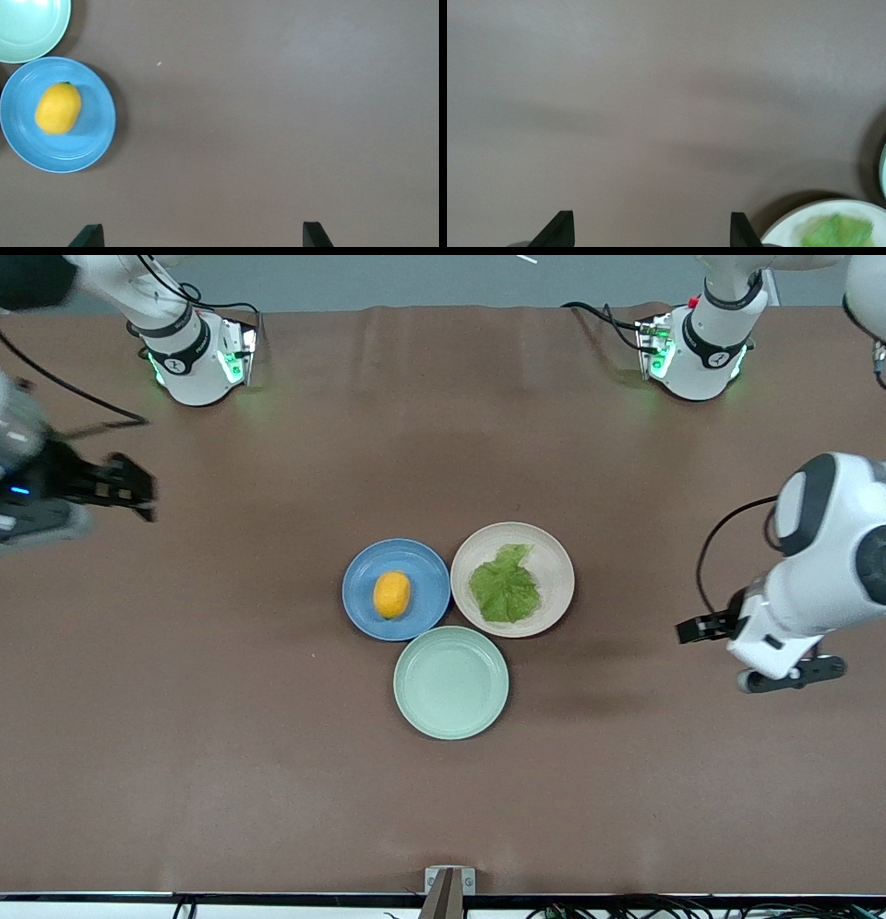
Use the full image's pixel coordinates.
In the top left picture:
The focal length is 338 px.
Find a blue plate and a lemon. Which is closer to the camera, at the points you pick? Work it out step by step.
Blue plate: pixel (97, 132), depth ~ 58.2 cm
Lemon: pixel (59, 109), depth ~ 52.3 cm
Comparison: 52.3 < 58.2
Closer to the camera: lemon
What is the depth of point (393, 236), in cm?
60.1
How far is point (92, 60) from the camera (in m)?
0.573
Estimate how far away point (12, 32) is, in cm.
56.5
